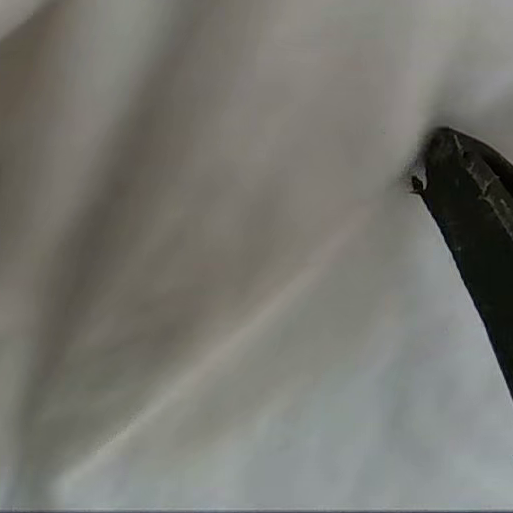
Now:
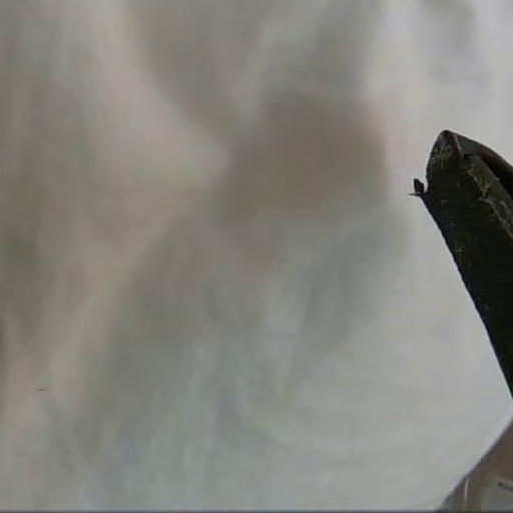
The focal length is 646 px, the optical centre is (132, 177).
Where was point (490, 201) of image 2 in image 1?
on the gripper
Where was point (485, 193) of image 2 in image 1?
on the gripper
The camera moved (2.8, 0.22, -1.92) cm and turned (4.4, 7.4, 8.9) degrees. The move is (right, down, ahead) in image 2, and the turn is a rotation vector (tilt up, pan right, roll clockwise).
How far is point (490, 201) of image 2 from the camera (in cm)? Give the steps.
Same point in image 1: it moves with the camera, so can't triangulate
Depth by eye: about 10.4 cm
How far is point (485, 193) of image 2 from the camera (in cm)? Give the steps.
Same point in image 1: it moves with the camera, so can't triangulate
Depth by eye: about 10.5 cm
